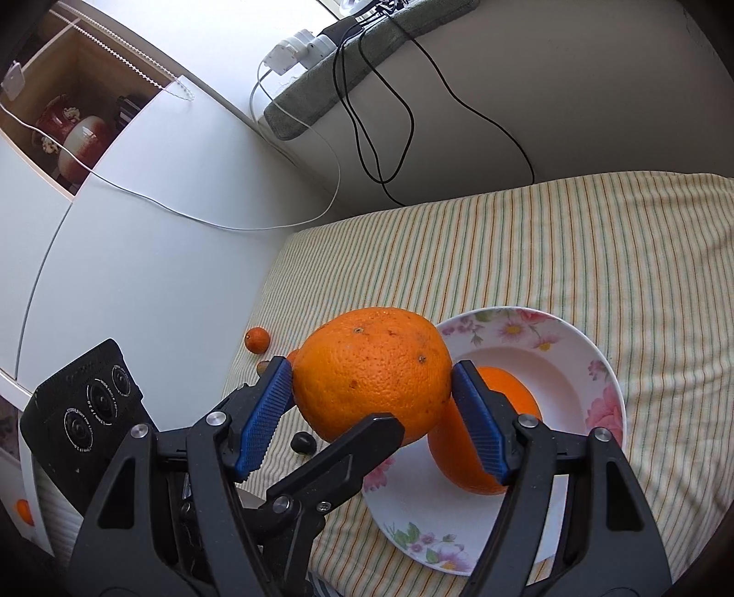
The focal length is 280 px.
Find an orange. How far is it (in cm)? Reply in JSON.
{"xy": [375, 359], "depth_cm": 10.4}
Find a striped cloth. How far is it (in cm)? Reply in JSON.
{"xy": [559, 249], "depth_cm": 18.8}
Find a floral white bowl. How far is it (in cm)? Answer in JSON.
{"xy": [439, 523], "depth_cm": 13.2}
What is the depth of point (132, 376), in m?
0.315
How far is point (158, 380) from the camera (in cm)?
34.7
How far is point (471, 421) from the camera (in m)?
0.088
